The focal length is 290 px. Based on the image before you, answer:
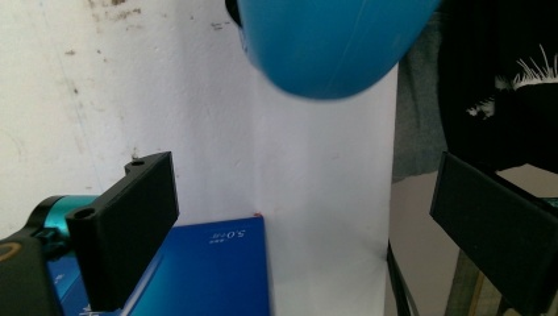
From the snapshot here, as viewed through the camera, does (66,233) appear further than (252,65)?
No

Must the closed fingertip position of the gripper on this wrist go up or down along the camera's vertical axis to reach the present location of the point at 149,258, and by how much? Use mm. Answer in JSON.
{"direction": "down", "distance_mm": 22}

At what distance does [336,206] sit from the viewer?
312 millimetres

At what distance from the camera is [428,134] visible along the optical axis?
0.390 meters

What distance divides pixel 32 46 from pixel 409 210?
3.721 feet

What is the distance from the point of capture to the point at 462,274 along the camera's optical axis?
1.207 meters

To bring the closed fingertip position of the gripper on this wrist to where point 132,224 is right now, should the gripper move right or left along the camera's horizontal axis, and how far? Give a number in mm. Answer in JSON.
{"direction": "left", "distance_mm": 48}

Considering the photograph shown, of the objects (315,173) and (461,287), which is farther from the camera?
(461,287)

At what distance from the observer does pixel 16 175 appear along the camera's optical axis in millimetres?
271

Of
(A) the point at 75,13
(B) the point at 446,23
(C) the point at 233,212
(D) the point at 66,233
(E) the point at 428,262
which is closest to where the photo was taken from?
(D) the point at 66,233

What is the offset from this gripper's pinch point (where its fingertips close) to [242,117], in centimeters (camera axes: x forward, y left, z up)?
(15.8, 4.4, 4.6)

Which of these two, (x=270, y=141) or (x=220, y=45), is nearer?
(x=220, y=45)

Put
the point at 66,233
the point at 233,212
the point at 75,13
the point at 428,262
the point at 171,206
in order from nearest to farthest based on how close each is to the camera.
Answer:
the point at 66,233 → the point at 171,206 → the point at 75,13 → the point at 233,212 → the point at 428,262

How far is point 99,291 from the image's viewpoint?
0.219ft

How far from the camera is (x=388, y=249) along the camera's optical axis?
1.118 ft

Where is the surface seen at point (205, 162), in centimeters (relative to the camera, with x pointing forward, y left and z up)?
(28.3, 7.2, -0.4)

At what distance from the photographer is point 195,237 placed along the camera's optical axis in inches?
11.00

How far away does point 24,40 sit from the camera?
235 millimetres

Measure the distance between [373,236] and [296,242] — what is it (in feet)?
0.293

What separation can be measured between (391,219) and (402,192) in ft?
0.367

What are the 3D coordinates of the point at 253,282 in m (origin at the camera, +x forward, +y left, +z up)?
(0.217, 0.020, -0.095)

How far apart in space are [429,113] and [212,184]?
0.976 ft

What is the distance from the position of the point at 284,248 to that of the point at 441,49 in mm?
310

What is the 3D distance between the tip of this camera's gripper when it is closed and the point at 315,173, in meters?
0.186

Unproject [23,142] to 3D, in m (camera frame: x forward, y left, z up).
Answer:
(0.261, 0.236, 0.014)

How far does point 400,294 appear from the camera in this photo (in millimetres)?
319
